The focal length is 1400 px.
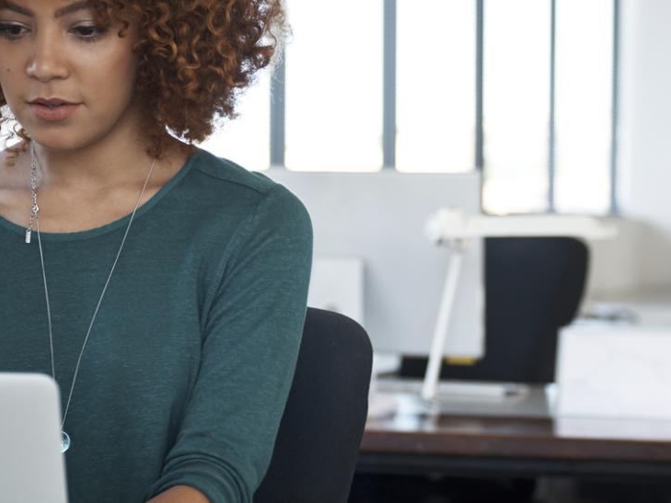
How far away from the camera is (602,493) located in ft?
7.00

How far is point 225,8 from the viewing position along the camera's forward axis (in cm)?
136

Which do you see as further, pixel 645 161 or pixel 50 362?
pixel 645 161

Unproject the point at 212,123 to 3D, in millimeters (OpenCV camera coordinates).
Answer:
(-124, -129, 1410)

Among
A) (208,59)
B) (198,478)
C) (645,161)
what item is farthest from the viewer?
(645,161)

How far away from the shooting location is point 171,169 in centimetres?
137

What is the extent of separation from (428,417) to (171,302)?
1.14m

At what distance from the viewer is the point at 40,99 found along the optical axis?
4.14 feet

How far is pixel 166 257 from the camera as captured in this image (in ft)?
4.24

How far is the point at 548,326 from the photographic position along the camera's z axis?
12.6ft

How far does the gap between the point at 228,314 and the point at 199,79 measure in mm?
244

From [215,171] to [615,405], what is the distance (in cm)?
121

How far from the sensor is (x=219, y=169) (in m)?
1.36

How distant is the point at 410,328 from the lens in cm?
253

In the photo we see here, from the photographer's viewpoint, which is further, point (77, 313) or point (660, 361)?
point (660, 361)

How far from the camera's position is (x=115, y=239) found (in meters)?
1.30

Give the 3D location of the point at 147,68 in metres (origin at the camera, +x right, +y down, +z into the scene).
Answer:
(-0.18, -0.18, 1.35)

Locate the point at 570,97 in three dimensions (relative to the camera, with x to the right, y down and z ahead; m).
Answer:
(1.35, -0.89, 8.23)

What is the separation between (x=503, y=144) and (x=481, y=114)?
322 millimetres

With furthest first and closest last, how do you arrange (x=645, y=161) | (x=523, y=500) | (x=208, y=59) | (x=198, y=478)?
(x=645, y=161), (x=523, y=500), (x=208, y=59), (x=198, y=478)

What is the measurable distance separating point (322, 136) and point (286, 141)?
0.65 ft

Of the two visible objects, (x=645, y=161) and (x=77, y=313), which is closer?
(x=77, y=313)

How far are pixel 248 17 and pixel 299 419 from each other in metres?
0.41
